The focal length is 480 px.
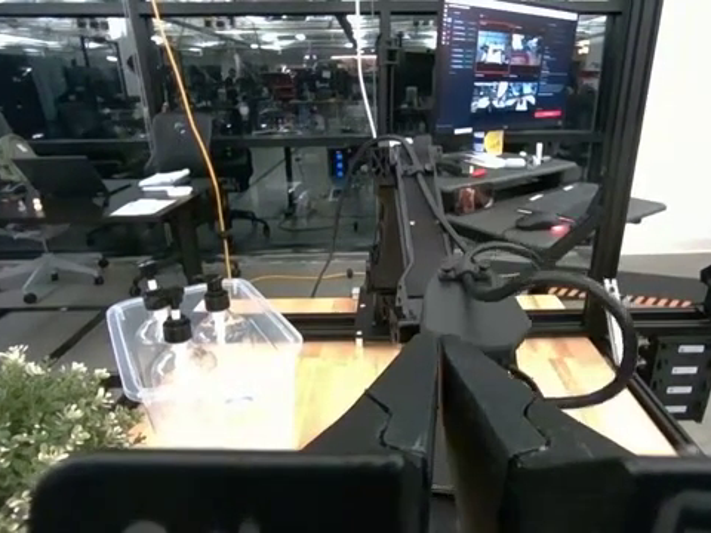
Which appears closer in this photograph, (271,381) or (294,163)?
(271,381)

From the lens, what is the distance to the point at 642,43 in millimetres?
642

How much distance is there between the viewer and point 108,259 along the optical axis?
3.561 m

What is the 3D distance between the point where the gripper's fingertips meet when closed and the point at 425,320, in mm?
174

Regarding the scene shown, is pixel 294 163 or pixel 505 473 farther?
pixel 294 163

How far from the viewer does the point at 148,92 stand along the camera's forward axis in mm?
3375

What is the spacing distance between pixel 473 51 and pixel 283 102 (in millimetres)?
2585

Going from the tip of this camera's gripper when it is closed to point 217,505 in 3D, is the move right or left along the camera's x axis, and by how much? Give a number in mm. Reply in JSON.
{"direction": "left", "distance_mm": 29}

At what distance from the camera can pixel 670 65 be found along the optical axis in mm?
3018

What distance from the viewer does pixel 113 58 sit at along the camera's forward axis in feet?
11.225

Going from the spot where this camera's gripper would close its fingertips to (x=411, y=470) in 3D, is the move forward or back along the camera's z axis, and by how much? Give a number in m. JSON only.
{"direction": "back", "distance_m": 0.073}

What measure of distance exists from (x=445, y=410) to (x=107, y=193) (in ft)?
7.892

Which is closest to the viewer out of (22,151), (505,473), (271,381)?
(505,473)

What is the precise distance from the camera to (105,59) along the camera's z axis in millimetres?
3428

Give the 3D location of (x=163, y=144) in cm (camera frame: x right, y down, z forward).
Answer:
(-123.5, -79.1, 321.6)

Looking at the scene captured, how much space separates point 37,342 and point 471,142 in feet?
8.065

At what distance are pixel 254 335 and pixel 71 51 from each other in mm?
3635

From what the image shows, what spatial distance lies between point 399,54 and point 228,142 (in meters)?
1.443

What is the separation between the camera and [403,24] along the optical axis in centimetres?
305.8

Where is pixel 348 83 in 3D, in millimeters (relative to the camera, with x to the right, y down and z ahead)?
(-42, -1341, 3546)

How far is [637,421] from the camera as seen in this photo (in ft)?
1.994

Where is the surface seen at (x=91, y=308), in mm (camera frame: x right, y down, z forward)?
(-1573, 254, 2983)

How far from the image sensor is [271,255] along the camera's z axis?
144.63 inches

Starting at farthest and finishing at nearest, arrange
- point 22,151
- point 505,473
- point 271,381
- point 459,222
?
point 22,151, point 459,222, point 271,381, point 505,473

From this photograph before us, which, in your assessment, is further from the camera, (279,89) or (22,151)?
(279,89)

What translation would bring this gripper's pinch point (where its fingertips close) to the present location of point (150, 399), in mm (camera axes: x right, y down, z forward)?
(-215, 107, 367)

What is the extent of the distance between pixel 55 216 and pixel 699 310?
85.74 inches
